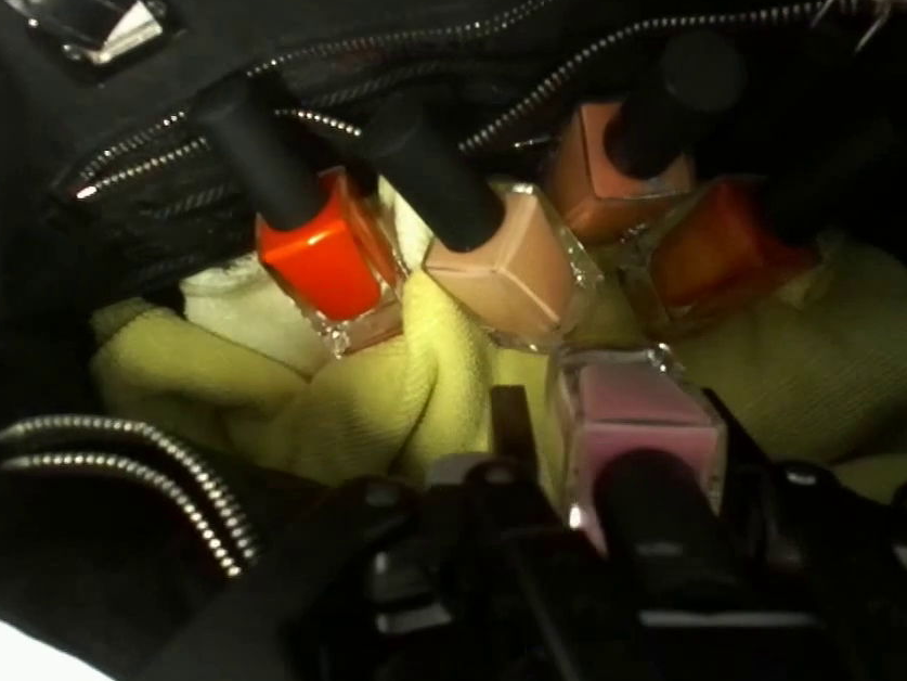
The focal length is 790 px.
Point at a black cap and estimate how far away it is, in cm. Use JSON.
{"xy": [411, 153], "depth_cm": 16.6}
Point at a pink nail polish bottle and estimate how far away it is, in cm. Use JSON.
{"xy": [627, 408], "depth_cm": 14.6}
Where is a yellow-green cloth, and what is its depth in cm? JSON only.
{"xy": [826, 368], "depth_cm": 21.0}
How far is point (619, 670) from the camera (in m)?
0.076
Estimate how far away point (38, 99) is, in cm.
16.8
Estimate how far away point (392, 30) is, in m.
0.174
